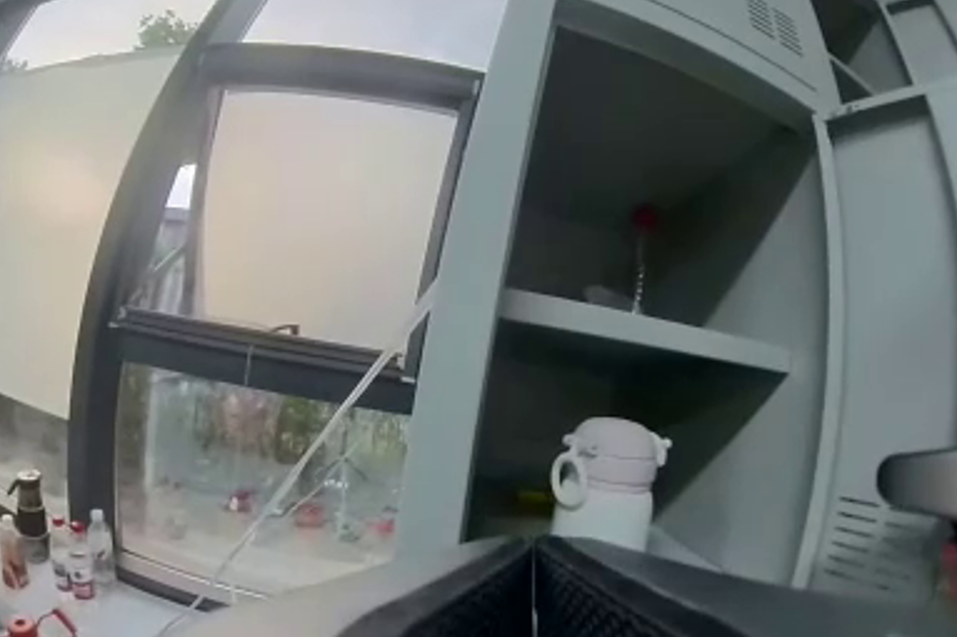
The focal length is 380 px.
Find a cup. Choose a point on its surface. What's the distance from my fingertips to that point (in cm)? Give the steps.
Where the fingertips would meet: at (552, 520), depth ≈ 11.0 cm
Cup: at (605, 485), depth ≈ 23.1 cm
Forward = object depth - fingertip depth = 23.1 - 11.0 = 12.1 cm
Right of the fingertips ≈ 4.3 cm
Down from the fingertips ≈ 3.6 cm
Total distance = √(forward² + right² + down²) = √(12.1² + 4.3² + 3.6²) = 13.3 cm
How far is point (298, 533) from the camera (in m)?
0.90
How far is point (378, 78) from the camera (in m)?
0.89
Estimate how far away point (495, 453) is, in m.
0.58
